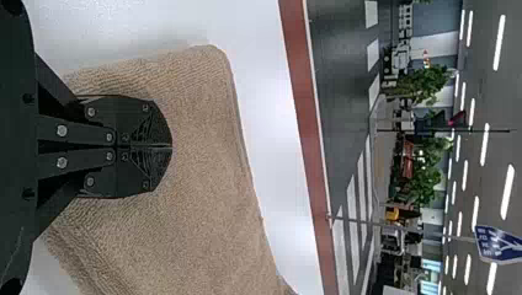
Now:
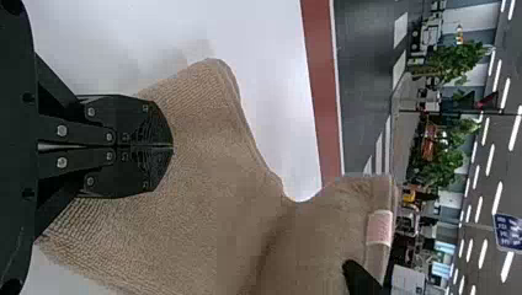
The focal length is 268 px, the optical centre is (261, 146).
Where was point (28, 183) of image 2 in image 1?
on the gripper
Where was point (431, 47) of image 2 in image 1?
[402, 70]
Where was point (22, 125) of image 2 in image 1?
on the gripper
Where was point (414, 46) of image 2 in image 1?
[386, 69]
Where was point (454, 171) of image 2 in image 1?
[433, 188]
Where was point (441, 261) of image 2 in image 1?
[428, 279]
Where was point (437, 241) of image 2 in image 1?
[423, 259]
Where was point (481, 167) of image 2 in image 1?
[458, 183]
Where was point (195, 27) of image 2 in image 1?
[175, 14]
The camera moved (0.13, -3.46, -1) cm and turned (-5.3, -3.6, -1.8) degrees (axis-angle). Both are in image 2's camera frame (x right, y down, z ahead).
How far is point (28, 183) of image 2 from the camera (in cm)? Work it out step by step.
In image 1: it moves with the camera, so can't triangulate
Depth by eye: about 10.4 cm
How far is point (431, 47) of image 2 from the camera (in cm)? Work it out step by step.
In image 1: (402, 70)
Lens distortion: small
With the camera's turn undone = (402, 70) rotated by (5.3, 3.6, 1.8) degrees = (432, 44)
Disparity in y = 44 - 47 = -3 px, too small to triangulate
Depth by eye: about 724.4 cm
